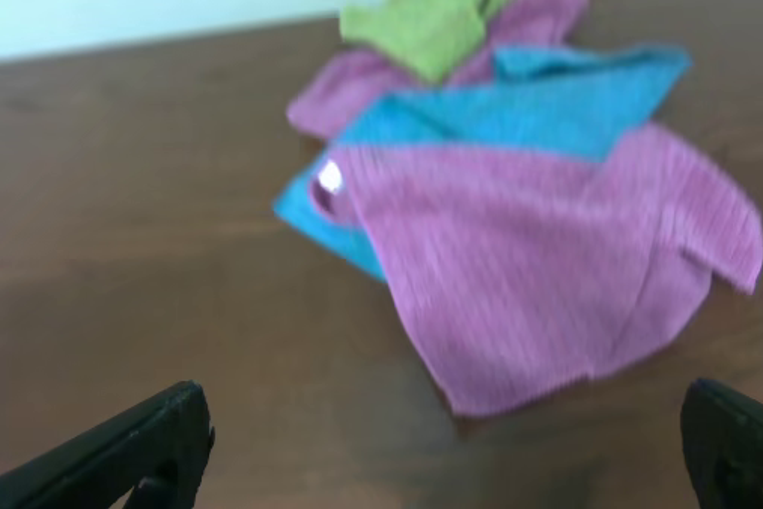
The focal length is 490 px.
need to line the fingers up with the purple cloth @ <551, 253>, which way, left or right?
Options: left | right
right
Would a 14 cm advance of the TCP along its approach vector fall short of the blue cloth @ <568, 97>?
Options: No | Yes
Yes
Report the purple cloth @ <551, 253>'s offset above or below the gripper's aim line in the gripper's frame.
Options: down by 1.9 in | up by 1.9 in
down by 1.9 in
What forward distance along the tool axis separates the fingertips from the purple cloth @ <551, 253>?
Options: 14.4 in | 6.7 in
6.7 in
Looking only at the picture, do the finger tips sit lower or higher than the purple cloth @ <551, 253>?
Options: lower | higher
lower
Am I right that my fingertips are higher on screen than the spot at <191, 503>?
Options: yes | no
yes
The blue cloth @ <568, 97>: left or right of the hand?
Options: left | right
right
